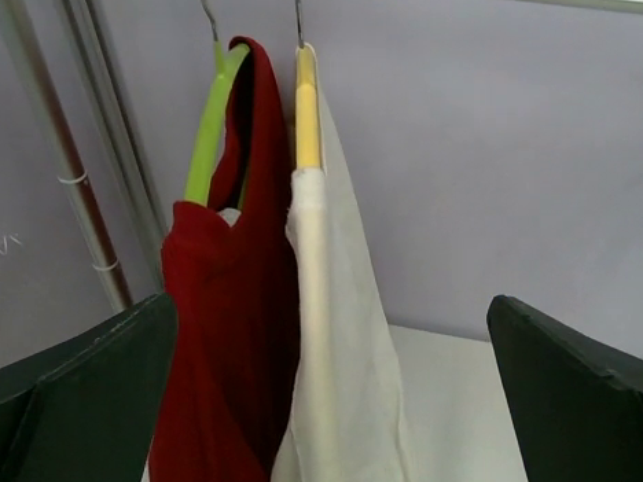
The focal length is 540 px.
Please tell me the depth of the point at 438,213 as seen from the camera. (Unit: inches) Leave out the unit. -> 24.1
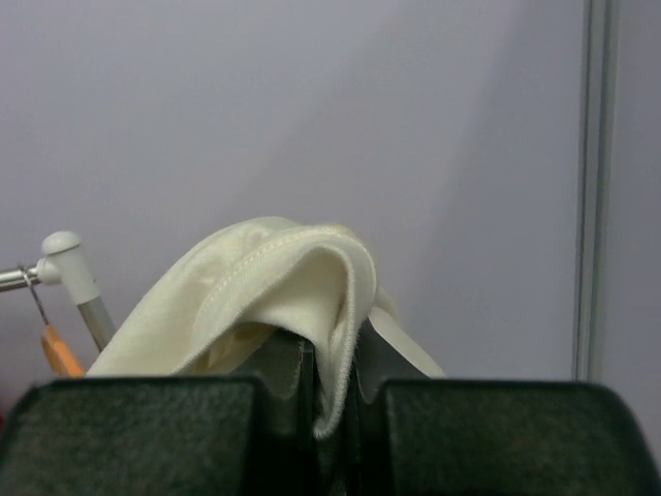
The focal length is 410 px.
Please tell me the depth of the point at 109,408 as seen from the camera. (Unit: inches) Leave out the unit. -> 1.3
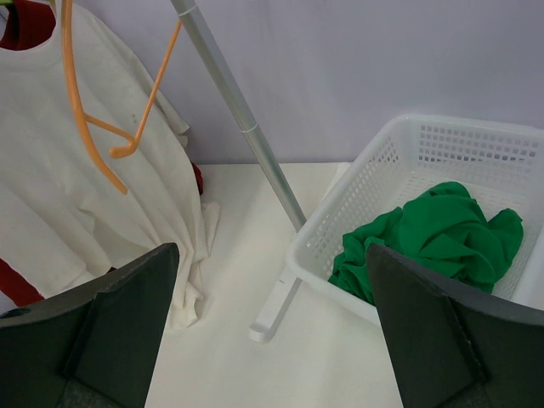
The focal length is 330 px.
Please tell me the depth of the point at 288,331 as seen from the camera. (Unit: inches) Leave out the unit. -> 19.3
